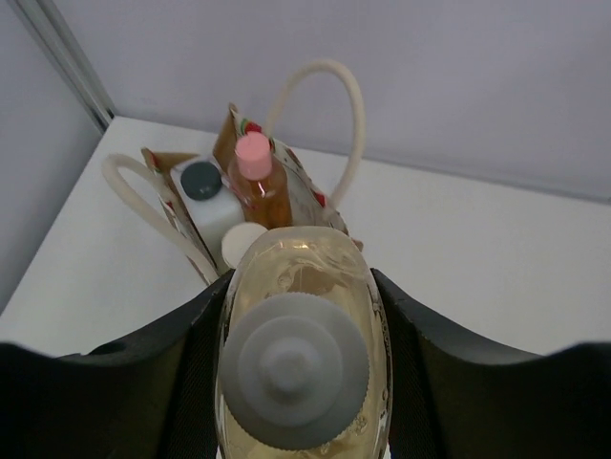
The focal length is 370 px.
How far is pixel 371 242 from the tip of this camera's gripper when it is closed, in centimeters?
36.9

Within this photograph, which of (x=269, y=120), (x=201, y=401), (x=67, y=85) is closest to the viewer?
(x=201, y=401)

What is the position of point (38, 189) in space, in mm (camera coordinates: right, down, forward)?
(-368, -58, 503)

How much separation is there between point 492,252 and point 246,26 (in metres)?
0.420

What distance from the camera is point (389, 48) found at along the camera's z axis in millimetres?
408

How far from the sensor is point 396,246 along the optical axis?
50.6 cm

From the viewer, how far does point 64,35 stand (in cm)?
45.9

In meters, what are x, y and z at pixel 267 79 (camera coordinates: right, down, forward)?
(-0.053, -0.196, 0.479)

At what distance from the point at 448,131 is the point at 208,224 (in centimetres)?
35.0

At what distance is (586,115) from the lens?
43.9cm

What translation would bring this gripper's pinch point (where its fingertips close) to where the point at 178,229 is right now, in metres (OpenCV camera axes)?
(-0.127, -0.021, 0.219)

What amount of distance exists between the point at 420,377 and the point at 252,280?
60mm

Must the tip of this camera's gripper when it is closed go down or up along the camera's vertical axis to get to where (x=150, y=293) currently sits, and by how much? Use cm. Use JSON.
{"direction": "down", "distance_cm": 5.9}

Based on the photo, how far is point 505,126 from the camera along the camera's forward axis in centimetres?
47.7

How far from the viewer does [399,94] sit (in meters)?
0.462

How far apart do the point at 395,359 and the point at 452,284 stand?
42.1 cm

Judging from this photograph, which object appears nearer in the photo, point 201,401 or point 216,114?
point 201,401

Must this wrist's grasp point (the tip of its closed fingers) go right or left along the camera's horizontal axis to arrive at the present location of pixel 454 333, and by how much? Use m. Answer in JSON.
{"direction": "right", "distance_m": 0.035}

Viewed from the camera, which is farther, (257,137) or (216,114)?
(216,114)

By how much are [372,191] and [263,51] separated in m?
0.237

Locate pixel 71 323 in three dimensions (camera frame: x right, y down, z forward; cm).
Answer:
(-29.1, 11.1, 45.2)

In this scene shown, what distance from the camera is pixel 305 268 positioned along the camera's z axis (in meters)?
0.115

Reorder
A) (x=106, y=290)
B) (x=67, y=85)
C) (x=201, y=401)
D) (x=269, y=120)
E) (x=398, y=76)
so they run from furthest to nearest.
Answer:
(x=67, y=85) > (x=106, y=290) > (x=398, y=76) > (x=269, y=120) > (x=201, y=401)

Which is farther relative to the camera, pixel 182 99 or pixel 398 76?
pixel 182 99

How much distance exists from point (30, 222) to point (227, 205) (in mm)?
340

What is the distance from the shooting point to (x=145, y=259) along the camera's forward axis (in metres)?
0.489

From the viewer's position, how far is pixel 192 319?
0.305 feet
